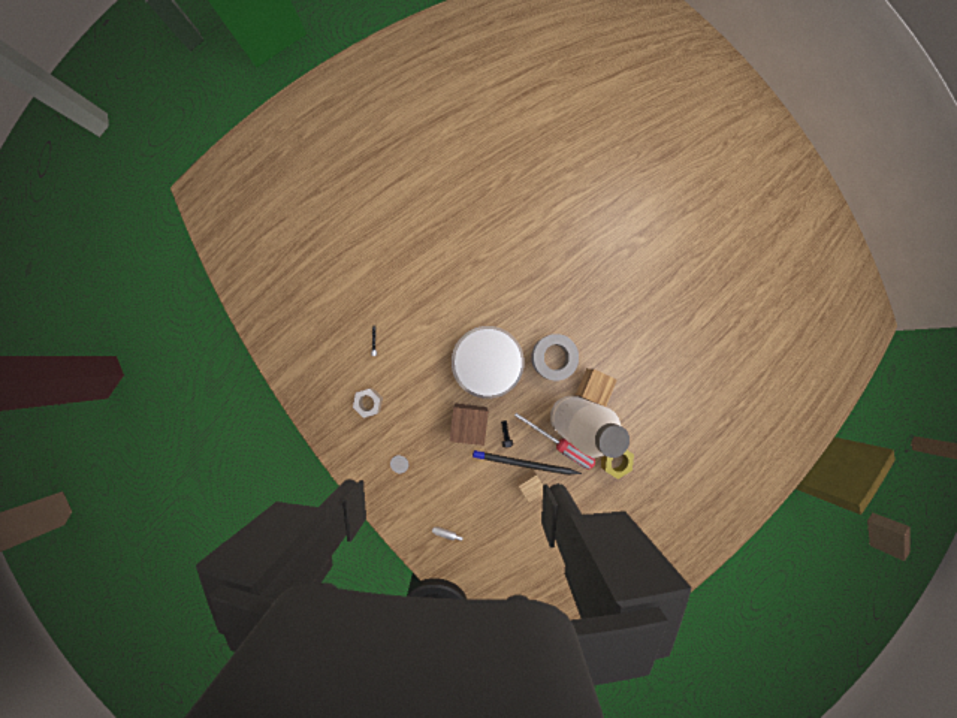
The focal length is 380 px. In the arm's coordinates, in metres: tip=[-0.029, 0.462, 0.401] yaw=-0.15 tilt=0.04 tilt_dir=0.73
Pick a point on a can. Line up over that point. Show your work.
Can: pixel (488, 362)
Where the gripper would land: (463, 404)
Offset right in the image ≈ 0.028 m
Offset up in the image ≈ 0.053 m
Image right, in the arm's axes = (cos(yaw), sin(yaw)) = (cos(-0.15), sin(-0.15)) = (0.989, -0.149)
Image up, in the arm's axes = (-sin(yaw), cos(yaw)) = (0.149, 0.989)
Move = offset right · image right + offset up · image up = 0.028 · (0.989, -0.149) + 0.053 · (0.149, 0.989) = (0.036, 0.048) m
New position = tip + move = (-0.029, 0.462) + (0.036, 0.048) = (0.007, 0.510) m
Length of the move = √(0.036² + 0.048²) = 0.060 m
Lined up before the move (within 0.02 m)? 0.060 ≥ 0.02, so no
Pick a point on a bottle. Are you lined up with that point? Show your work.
Bottle: pixel (589, 427)
Where the gripper would land: (463, 404)
Offset right in the image ≈ 0.121 m
Offset up in the image ≈ -0.007 m
Image right, in the arm's axes = (cos(yaw), sin(yaw)) = (cos(-0.15), sin(-0.15)) = (0.989, -0.149)
Image up, in the arm's axes = (-sin(yaw), cos(yaw)) = (0.149, 0.989)
Move = offset right · image right + offset up · image up = 0.121 · (0.989, -0.149) + (-0.007) · (0.149, 0.989) = (0.119, -0.025) m
New position = tip + move = (-0.029, 0.462) + (0.119, -0.025) = (0.090, 0.437) m
Length of the move = √(0.119² + (-0.025)²) = 0.122 m
Lined up (within 0.02 m)? 0.122 ≥ 0.02, so no
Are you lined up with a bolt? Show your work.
Bolt: pixel (506, 436)
Where the gripper would land: (463, 404)
Offset right in the image ≈ 0.053 m
Offset up in the image ≈ -0.038 m
Image right, in the arm's axes = (cos(yaw), sin(yaw)) = (cos(-0.15), sin(-0.15)) = (0.989, -0.149)
Image up, in the arm's axes = (-sin(yaw), cos(yaw)) = (0.149, 0.989)
Move = offset right · image right + offset up · image up = 0.053 · (0.989, -0.149) + (-0.038) · (0.149, 0.989) = (0.047, -0.045) m
New position = tip + move = (-0.029, 0.462) + (0.047, -0.045) = (0.018, 0.417) m
Length of the move = √(0.047² + (-0.045)²) = 0.065 m
Lined up (within 0.02 m)? 0.065 ≥ 0.02, so no
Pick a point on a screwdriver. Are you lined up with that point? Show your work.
Screwdriver: pixel (565, 448)
Where the gripper would land: (463, 404)
Offset right in the image ≈ 0.127 m
Offset up in the image ≈ -0.054 m
Image right, in the arm's axes = (cos(yaw), sin(yaw)) = (cos(-0.15), sin(-0.15)) = (0.989, -0.149)
Image up, in the arm's axes = (-sin(yaw), cos(yaw)) = (0.149, 0.989)
Move = offset right · image right + offset up · image up = 0.127 · (0.989, -0.149) + (-0.054) · (0.149, 0.989) = (0.118, -0.072) m
New position = tip + move = (-0.029, 0.462) + (0.118, -0.072) = (0.089, 0.390) m
Length of the move = √(0.118² + (-0.072)²) = 0.138 m
Lined up (within 0.02 m)? 0.138 ≥ 0.02, so no
